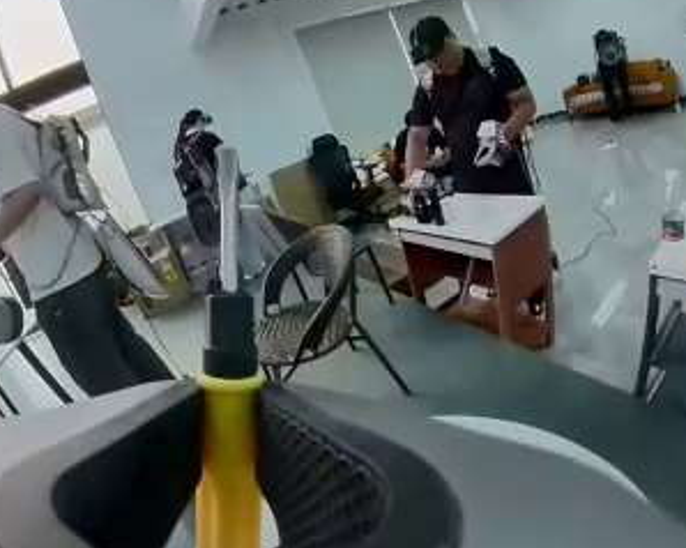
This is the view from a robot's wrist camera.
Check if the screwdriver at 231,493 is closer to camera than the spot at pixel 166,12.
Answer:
Yes.
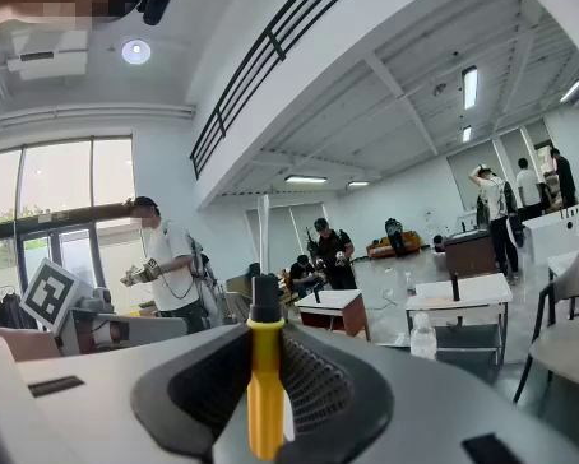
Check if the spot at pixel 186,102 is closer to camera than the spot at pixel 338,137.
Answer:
No.
